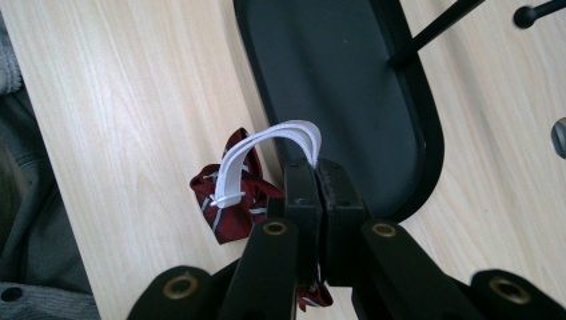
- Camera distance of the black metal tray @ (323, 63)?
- Estimated at 0.291 m.
